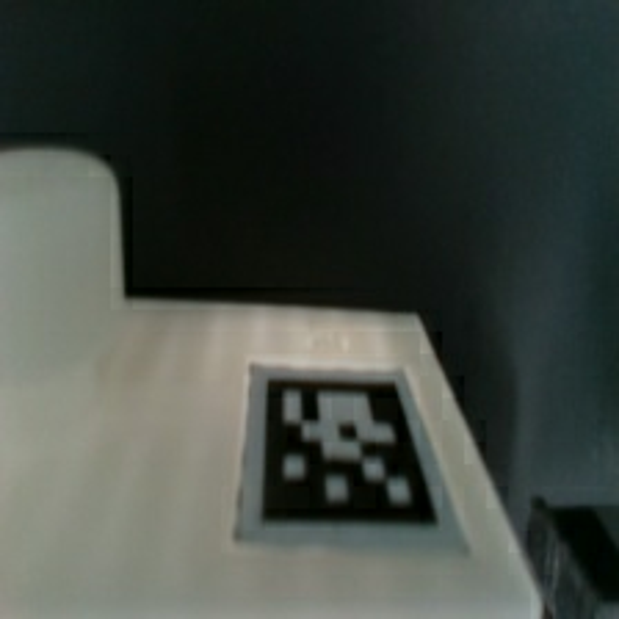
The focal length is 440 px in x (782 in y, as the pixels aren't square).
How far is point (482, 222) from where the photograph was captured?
80 millimetres

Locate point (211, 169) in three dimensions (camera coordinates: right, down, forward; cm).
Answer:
(-1.8, -1.3, 7.5)

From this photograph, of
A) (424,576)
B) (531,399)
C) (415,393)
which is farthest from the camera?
(531,399)

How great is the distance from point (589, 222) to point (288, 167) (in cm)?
5.6

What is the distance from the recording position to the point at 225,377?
0.065 metres

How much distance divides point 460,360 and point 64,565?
0.068 meters

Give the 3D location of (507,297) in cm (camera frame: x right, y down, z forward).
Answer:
(3.7, -0.1, 8.3)

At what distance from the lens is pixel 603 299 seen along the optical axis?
0.084 m

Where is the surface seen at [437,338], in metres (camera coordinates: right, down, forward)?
(0.024, 0.004, 0.084)

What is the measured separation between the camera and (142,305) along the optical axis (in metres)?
0.077

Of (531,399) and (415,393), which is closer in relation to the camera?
(415,393)

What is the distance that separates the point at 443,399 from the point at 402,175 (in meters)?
0.024

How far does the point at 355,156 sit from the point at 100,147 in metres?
0.043

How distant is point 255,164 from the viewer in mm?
75

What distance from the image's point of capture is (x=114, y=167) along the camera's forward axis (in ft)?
0.241

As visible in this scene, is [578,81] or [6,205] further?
[578,81]

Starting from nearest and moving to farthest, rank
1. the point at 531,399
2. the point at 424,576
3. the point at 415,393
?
the point at 424,576 → the point at 415,393 → the point at 531,399

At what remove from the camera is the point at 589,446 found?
9.1 centimetres

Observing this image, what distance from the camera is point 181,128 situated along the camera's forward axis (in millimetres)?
73

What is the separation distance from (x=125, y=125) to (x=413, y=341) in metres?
0.053

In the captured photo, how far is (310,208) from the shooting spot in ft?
0.253
